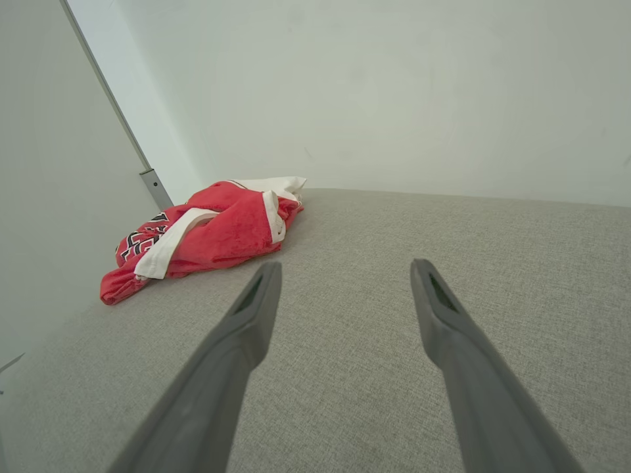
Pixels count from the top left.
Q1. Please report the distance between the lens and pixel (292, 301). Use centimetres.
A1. Pixel (292, 301) appears at a camera distance of 28.6 centimetres.

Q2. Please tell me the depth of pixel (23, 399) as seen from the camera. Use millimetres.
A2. Looking through the camera, pixel (23, 399) is about 325 millimetres away.

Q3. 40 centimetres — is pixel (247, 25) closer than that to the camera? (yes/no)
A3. no

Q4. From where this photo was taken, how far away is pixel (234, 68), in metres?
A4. The estimated depth of pixel (234, 68) from the camera is 0.819 metres.

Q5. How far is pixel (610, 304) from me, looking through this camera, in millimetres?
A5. The camera is separated from pixel (610, 304) by 171 millimetres.

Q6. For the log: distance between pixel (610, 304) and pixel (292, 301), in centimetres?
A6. Measured in 3D, the distance from pixel (610, 304) to pixel (292, 301) is 23.4 centimetres.

